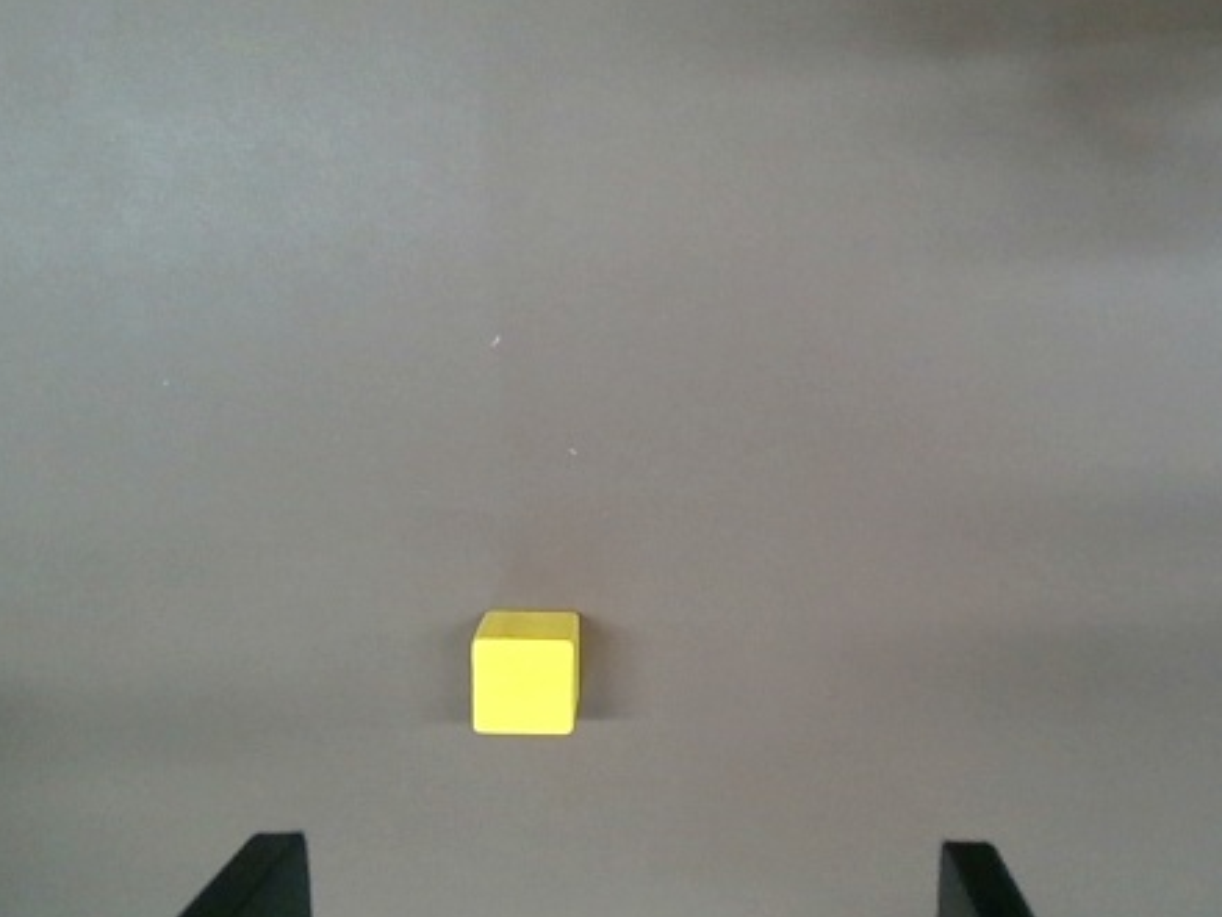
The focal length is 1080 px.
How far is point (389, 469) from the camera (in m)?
0.56
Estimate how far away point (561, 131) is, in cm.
52.3
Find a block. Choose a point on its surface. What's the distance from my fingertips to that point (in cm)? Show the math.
Where the fingertips would meet: pixel (634, 868), depth ≈ 16.4 cm
Block: pixel (527, 674), depth ≈ 52.6 cm
Ahead = object depth − fingertip depth = 52.6 − 16.4 = 36.2 cm
Right of the fingertips ≈ -7.6 cm
Down from the fingertips ≈ 3.7 cm
Distance = √(ahead² + right² + down²) = √(36.2² + (-7.6)² + 3.7²) = 37.2 cm
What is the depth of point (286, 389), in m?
0.55
